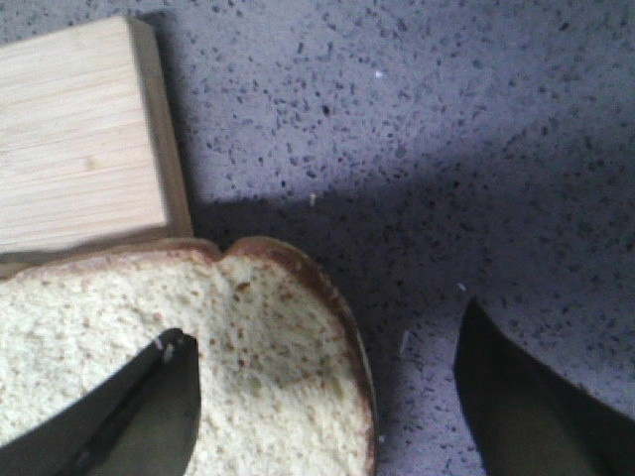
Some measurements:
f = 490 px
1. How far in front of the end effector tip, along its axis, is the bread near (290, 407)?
1.7 cm
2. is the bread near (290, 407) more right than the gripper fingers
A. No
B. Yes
A
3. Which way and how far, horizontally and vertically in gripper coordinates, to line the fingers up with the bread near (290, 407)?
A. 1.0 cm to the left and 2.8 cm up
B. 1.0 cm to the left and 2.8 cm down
B
